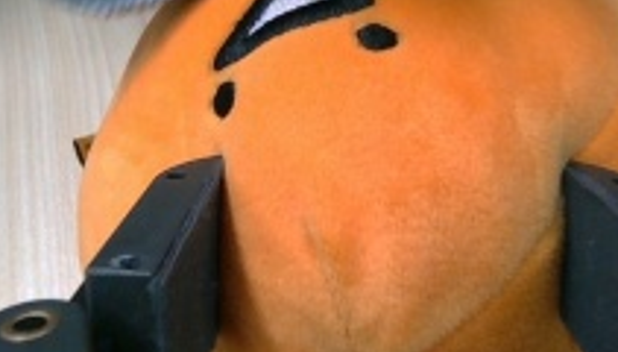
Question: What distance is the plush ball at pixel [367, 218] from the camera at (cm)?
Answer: 7.9 centimeters

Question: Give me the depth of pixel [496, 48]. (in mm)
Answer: 88 millimeters

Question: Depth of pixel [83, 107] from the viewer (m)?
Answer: 0.243 meters

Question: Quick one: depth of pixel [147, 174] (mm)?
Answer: 97 millimeters

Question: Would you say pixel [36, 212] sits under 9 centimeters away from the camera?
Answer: no

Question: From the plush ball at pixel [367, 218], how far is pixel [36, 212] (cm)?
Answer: 16.6 centimeters

